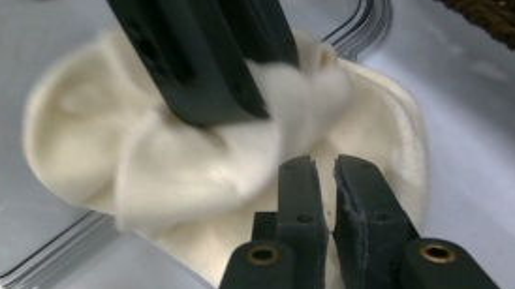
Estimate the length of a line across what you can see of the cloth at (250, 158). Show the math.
Physical size ≈ 9.6 cm
Endpoints: (26, 156), (425, 160)
Size in pixels = sqrt((425 - 26)^2 + (160 - 156)^2) = 399 px
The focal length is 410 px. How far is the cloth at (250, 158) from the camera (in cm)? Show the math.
Depth = focal length * physical size / size in pixels = 410 * 9.6 / 399 = 9.9 cm
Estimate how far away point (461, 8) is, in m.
0.15
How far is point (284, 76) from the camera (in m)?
0.09
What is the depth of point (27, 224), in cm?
14.4
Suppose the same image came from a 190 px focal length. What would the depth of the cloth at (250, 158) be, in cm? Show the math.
Depth = focal length * physical size / size in pixels = 190 * 9.6 / 399 = 4.6 cm
